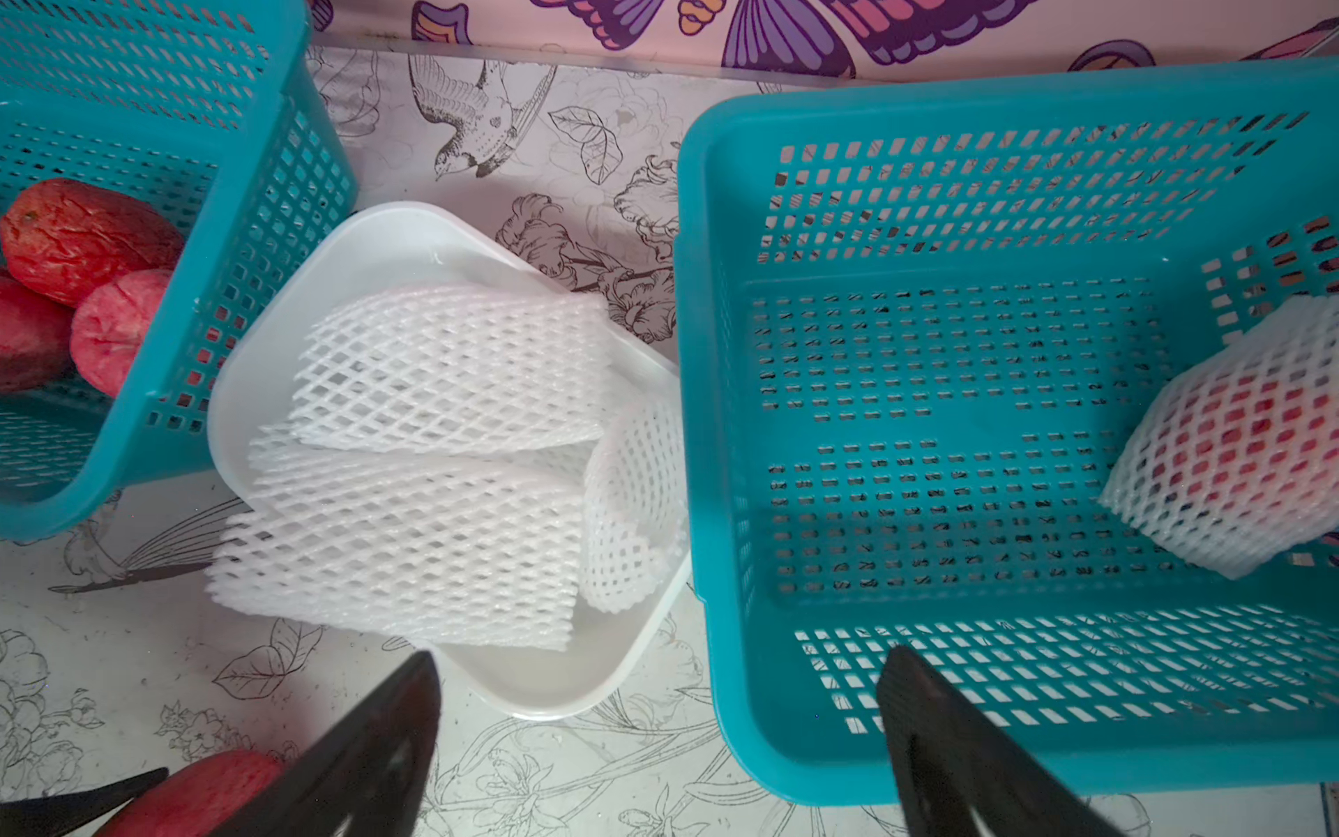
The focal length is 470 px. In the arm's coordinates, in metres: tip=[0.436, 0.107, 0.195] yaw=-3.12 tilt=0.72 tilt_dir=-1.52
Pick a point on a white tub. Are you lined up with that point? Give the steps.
White tub: at (551, 688)
Going straight down, the gripper lands at: (666, 607)
Error right in the picture ≈ -0.050 m
Error up in the picture ≈ -0.033 m
Picture right, in the arm's axes = (cos(yaw), sin(yaw)) = (cos(-3.12), sin(-3.12)) = (-1.000, -0.022)
Picture up, in the arm's axes = (-sin(yaw), cos(yaw)) = (0.022, -1.000)
Move = error right * picture right + error up * picture up = -0.050 * (-1.000, -0.022) + (-0.033) * (0.022, -1.000) = (0.049, 0.034) m
New position = tip + move = (0.436, 0.107) + (0.049, 0.034) = (0.485, 0.141) m
Distance to move = sqrt(0.049^2 + 0.034^2) = 0.060 m
Lined up (within 0.02 m)? 0.060 >= 0.02, so no
